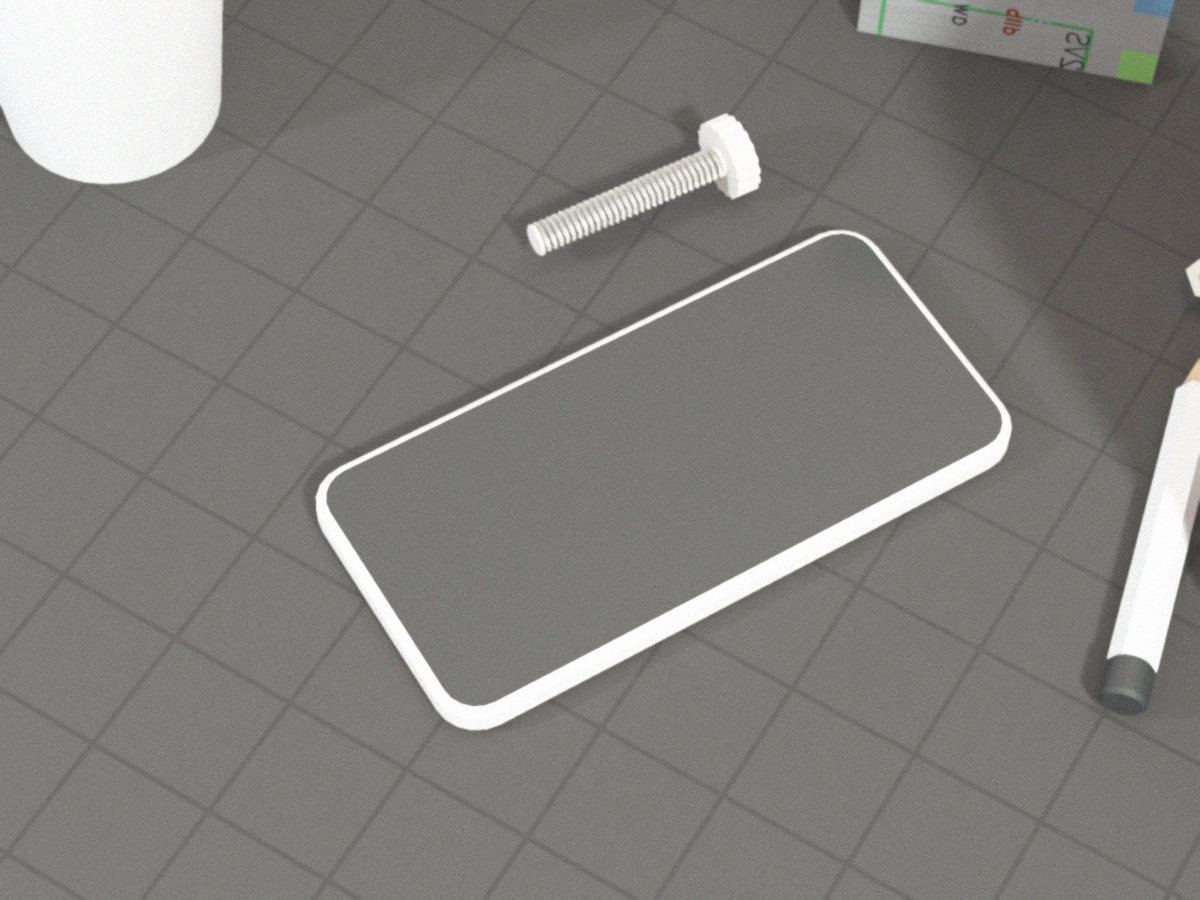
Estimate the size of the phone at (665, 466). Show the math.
Actual size ≈ 14.7 cm
Endpoints: (378, 617), (938, 324)
Size in the image = √((938 − 378)² + (617 − 324)²) = 632 px
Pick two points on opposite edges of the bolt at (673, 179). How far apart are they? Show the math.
Actual size ≈ 5.7 cm
Endpoints: (530, 241), (752, 146)
Size in the image = √((752 − 530)² + (241 − 146)²) = 241 px
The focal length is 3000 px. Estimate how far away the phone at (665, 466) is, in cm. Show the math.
Depth = focal length × actual size / size in the image = 3000 × 14.7 / 632 = 69.8 cm
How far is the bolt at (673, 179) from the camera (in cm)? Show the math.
Depth = focal length × actual size / size in the image = 3000 × 5.7 / 241 = 71.0 cm
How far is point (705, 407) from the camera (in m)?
0.674
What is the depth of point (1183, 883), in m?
0.623
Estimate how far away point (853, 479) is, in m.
0.664
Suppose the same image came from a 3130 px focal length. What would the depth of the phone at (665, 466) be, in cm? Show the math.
Depth = focal length × actual size / size in the image = 3130 × 14.7 / 632 = 72.8 cm
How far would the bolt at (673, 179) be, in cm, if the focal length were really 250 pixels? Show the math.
Depth = focal length × actual size / size in the image = 250 × 5.7 / 241 = 5.9 cm
